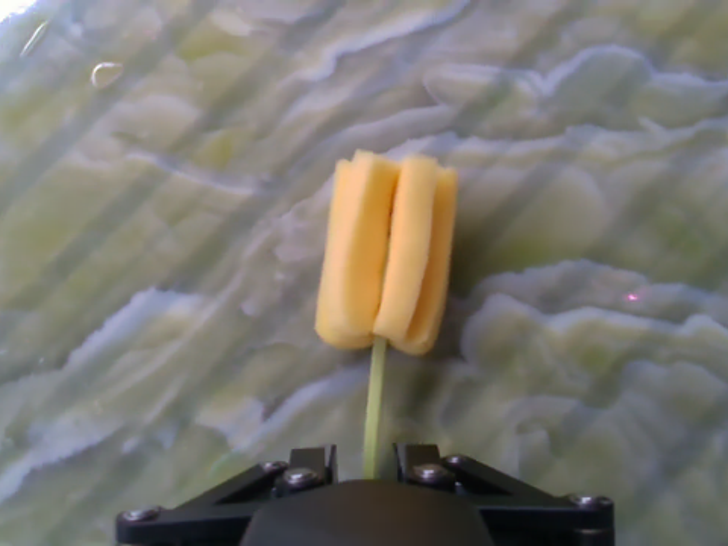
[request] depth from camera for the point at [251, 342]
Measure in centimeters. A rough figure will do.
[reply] 29
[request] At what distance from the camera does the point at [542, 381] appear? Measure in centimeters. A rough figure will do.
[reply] 28
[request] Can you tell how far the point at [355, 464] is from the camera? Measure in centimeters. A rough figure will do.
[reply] 28
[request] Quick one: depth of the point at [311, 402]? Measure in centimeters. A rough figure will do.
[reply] 28
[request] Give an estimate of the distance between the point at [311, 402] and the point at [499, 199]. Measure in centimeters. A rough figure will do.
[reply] 12
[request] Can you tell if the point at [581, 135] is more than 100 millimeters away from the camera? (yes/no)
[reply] Yes.
